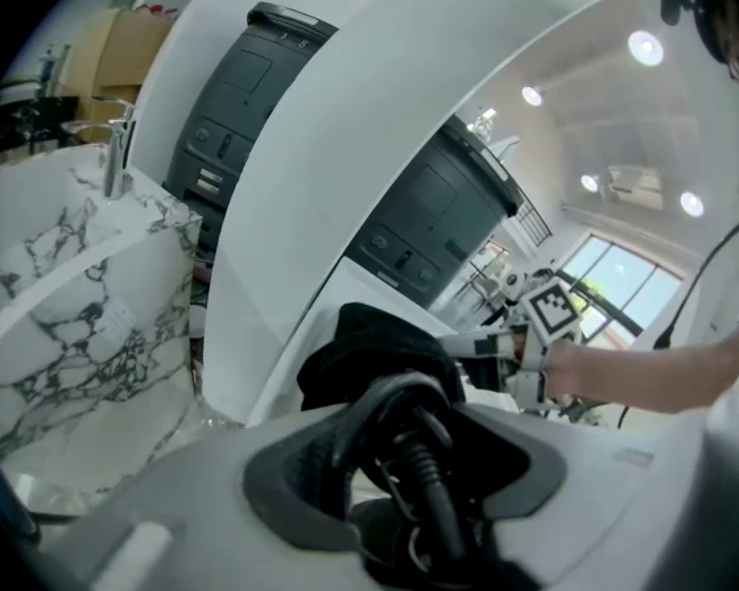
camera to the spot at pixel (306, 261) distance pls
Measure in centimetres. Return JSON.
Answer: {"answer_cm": 35.0}
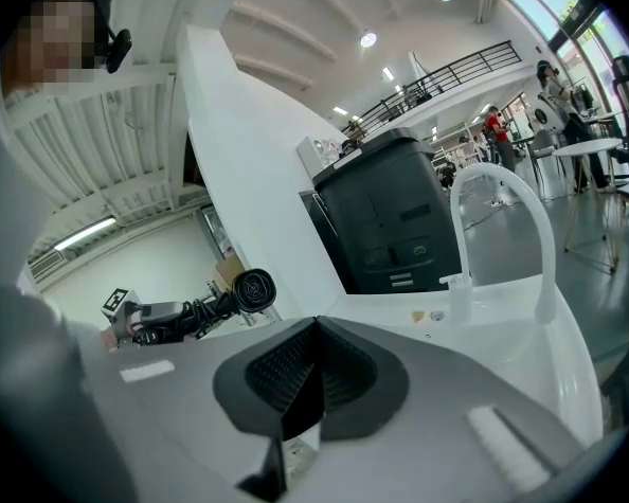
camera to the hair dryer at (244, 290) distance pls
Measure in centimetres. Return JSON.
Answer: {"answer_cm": 26.4}
